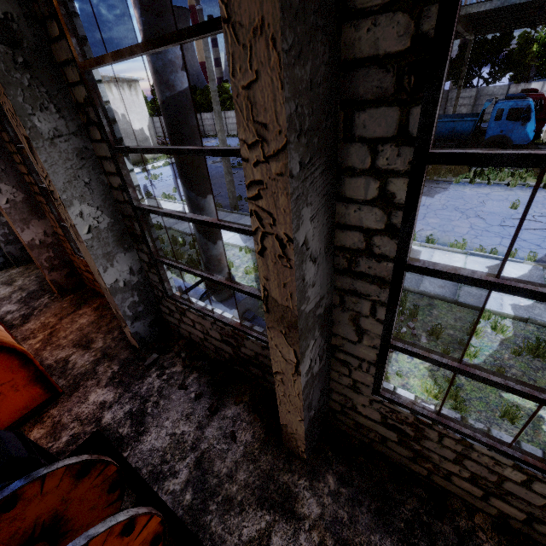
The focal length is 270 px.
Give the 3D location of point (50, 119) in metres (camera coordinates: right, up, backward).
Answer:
(-3.34, 2.30, -4.10)

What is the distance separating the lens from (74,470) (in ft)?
9.84

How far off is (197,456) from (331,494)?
2.15 m

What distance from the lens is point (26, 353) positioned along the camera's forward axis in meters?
5.08

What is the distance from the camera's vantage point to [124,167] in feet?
15.0

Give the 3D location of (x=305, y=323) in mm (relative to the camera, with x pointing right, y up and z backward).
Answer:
(329, -508, -2734)

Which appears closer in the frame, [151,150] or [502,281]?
[502,281]

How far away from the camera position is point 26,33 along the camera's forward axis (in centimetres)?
368

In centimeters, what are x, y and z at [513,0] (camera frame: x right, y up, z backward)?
(1080, 1226, -1228)

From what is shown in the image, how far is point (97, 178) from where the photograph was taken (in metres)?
4.80

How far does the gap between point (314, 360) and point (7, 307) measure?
10.7 metres

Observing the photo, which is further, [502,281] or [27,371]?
[27,371]

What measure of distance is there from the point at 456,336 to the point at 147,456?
23.3 feet

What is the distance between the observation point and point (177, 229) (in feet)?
45.0

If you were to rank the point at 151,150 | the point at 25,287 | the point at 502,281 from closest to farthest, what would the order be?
the point at 502,281
the point at 151,150
the point at 25,287

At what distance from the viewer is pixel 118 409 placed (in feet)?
17.5

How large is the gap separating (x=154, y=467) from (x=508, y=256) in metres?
11.5

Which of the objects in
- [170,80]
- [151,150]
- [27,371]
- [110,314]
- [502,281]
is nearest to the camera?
[502,281]

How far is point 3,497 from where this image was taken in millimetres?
2473

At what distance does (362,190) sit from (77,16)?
457 cm

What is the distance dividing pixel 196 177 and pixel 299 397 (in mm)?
4215

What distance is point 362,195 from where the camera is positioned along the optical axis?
2.43 metres

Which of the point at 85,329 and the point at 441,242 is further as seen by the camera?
the point at 441,242
